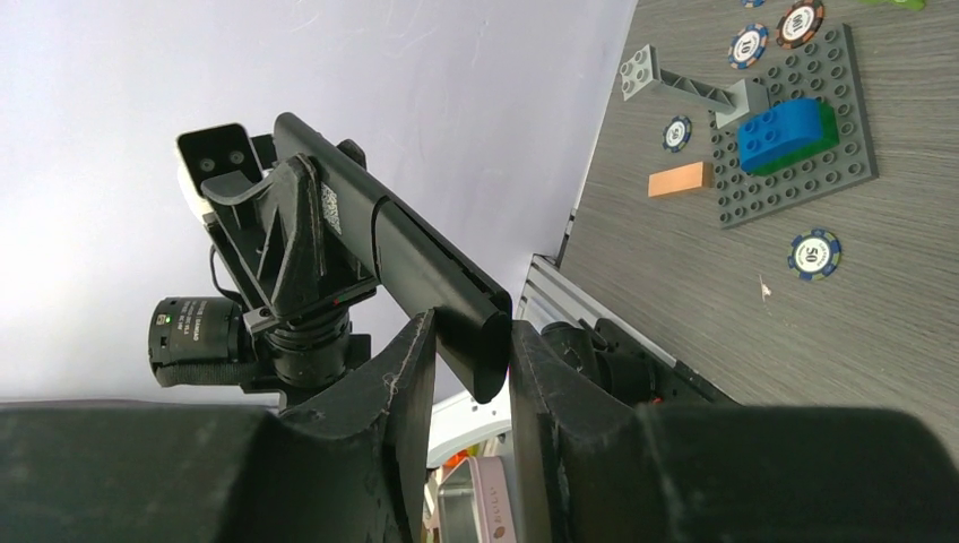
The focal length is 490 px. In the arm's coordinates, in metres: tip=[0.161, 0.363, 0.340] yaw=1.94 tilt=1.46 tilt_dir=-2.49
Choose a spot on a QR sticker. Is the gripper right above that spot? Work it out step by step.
QR sticker: pixel (330, 208)
Going straight down, the gripper lands: right of the image
Error right in the image ≈ -0.048 m
Error up in the image ≈ 0.057 m
Image right, in the arm's axes = (cos(yaw), sin(yaw)) = (cos(1.94), sin(1.94)) = (-0.361, 0.933)
Image up, in the arm's axes = (-sin(yaw), cos(yaw)) = (-0.933, -0.361)
Move = error right × image right + error up × image up = -0.048 × (-0.361, 0.933) + 0.057 × (-0.933, -0.361) = (-0.036, -0.065) m
Goal = tip + move = (0.161, 0.363) + (-0.036, -0.065) = (0.125, 0.298) m
Distance to move = √((-0.036)² + (-0.065)²) = 0.074 m
Lined up (within 0.02 m)? 0.074 ≥ 0.02, so no
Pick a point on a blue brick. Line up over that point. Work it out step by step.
Blue brick: pixel (780, 130)
Going straight down, the gripper lands: right of the image
Error right in the image ≈ -0.053 m
Error up in the image ≈ 0.196 m
Image right, in the arm's axes = (cos(yaw), sin(yaw)) = (cos(1.94), sin(1.94)) = (-0.361, 0.933)
Image up, in the arm's axes = (-sin(yaw), cos(yaw)) = (-0.933, -0.361)
Move = error right × image right + error up × image up = -0.053 × (-0.361, 0.933) + 0.196 × (-0.933, -0.361) = (-0.164, -0.120) m
Goal = tip + move = (0.161, 0.363) + (-0.164, -0.120) = (-0.003, 0.243) m
Distance to move = √((-0.164)² + (-0.120)²) = 0.203 m
Lined up already (within 0.02 m)? 0.203 ≥ 0.02, so no
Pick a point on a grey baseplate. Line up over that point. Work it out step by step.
Grey baseplate: pixel (817, 74)
Going straight down, the gripper lands: right of the image
Error right in the image ≈ -0.036 m
Error up in the image ≈ 0.251 m
Image right, in the arm's axes = (cos(yaw), sin(yaw)) = (cos(1.94), sin(1.94)) = (-0.361, 0.933)
Image up, in the arm's axes = (-sin(yaw), cos(yaw)) = (-0.933, -0.361)
Move = error right × image right + error up × image up = -0.036 × (-0.361, 0.933) + 0.251 × (-0.933, -0.361) = (-0.221, -0.124) m
Goal = tip + move = (0.161, 0.363) + (-0.221, -0.124) = (-0.060, 0.239) m
Distance to move = √((-0.221)² + (-0.124)²) = 0.253 m
Lined up already (within 0.02 m)? 0.253 ≥ 0.02, so no
